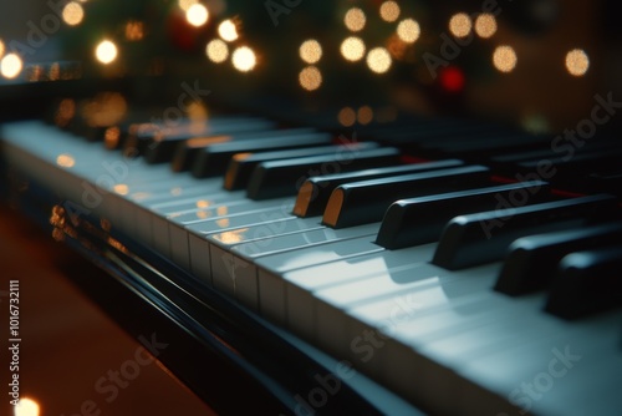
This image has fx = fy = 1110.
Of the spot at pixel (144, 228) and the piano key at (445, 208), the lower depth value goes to the piano key at (445, 208).
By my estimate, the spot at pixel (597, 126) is 50.9 cm from the camera.
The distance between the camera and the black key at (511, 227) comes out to 46.9 cm.
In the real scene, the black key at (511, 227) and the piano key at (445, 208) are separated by 4.0 cm, point to point.
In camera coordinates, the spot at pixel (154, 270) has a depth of 55.5 cm.
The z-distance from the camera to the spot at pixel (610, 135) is 50.4 cm.
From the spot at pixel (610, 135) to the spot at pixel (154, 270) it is 22.8 cm.
